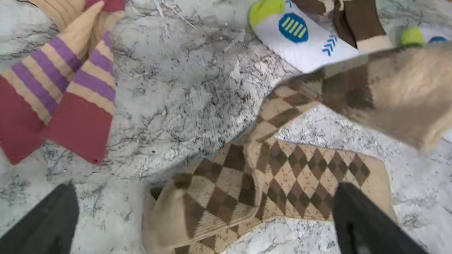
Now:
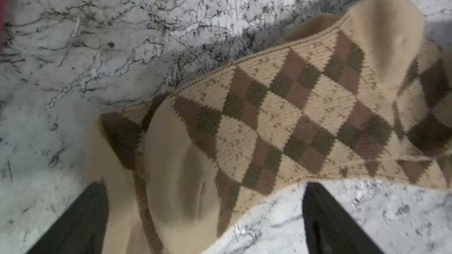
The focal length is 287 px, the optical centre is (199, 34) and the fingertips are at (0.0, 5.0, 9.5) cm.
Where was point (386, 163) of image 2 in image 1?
[308, 208]
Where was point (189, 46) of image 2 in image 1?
[192, 149]
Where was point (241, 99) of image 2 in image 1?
[206, 170]
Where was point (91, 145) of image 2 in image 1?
[144, 208]
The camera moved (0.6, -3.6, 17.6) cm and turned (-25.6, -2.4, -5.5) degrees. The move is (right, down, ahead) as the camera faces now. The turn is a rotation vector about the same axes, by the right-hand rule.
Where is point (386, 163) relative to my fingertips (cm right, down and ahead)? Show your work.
In image 1: (308, 208)
Lens distortion: small
Corrected for the turn = (308, 208) rotated by (25.6, 2.4, 5.5) degrees = (295, 72)
Parallax in x = 295 - 386 = -91 px
Pixels from centre = 295 - 199 = 96 px
Depth = (focal length * move right - pixels from centre * move ahead) / parallax = (287 * 0.6 - 96 * 17.6) / (-91) = (172.2 - 1689.6) / (-91) = -1517.4 / (-91) = 16.7 cm
Right of the camera ≈ 10.9 cm
Down from the camera ≈ 7.0 cm
From the fingertips = (right, down, depth) - fingertips = (10.9, 7.0, 16.7) - (0.0, 5.0, 9.5) = (10.9, 2.0, 7.2) cm
Would closing now pinch that exact spot? no
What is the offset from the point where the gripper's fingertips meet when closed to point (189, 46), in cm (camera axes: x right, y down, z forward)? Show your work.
In image 1: (192, 149)
Lens distortion: small, but non-square pixels can throw off triangulation
Depth ≈ 16.0 cm
Right of the camera = (x - centre x) * depth / focal length = (189 - 199) * 16.0 / 287 = -0.6 cm
Down from the camera = (y - centre y) * depth / focal length = (46 - 34) * 16.0 / 287 = 0.7 cm
From the fingertips = (right, down, depth) - fingertips = (-0.6, 0.7, 16.0) - (0.0, 5.0, 9.5) = (-0.6, -4.3, 6.5) cm
Would closing now pinch that exact spot? no
